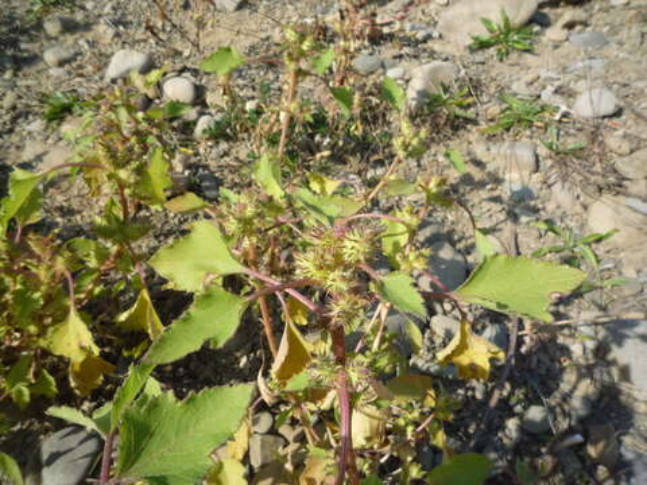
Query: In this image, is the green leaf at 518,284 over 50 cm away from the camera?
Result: no
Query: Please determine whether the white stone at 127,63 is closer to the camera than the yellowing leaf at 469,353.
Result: no
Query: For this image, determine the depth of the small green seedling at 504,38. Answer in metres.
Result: roughly 0.78 m
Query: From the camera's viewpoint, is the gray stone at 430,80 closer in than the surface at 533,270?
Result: no
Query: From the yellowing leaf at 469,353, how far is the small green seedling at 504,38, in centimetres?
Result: roughly 54 cm
